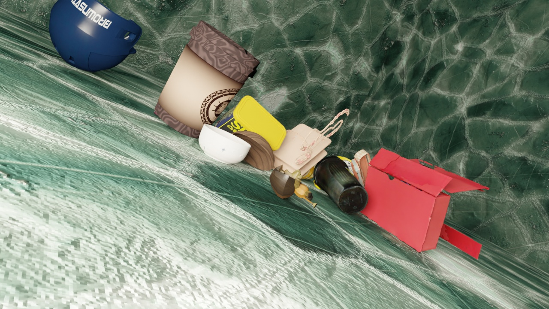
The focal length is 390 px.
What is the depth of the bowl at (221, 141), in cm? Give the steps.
Edges: (199, 135), (245, 156)
Physical span across the line of sight ≈ 10.3 cm
Apparent span = sqrt((245 - 199)^2 + (156 - 135)^2) = 51 px
Depth = focal length * physical span / apparent span = 390 * 10.3 / 51 = 78.8 cm
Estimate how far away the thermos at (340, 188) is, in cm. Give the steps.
Edges: (319, 161), (364, 208)
Physical span across the line of sight ≈ 16.2 cm
Apparent span = sqrt((364 - 319)^2 + (208 - 161)^2) = 65 px
Depth = focal length * physical span / apparent span = 390 * 16.2 / 65 = 97.2 cm
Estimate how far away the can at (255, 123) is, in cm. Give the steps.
Edges: (224, 115), (283, 140)
Physical span across the line of sight ≈ 15.3 cm
Apparent span = sqrt((283 - 224)^2 + (140 - 115)^2) = 64 px
Depth = focal length * physical span / apparent span = 390 * 15.3 / 64 = 93.2 cm
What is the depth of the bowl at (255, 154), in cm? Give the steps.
Edges: (248, 131), (263, 170)
Physical span across the line of sight ≈ 9.3 cm
Apparent span = sqrt((263 - 248)^2 + (170 - 131)^2) = 42 px
Depth = focal length * physical span / apparent span = 390 * 9.3 / 42 = 86.4 cm
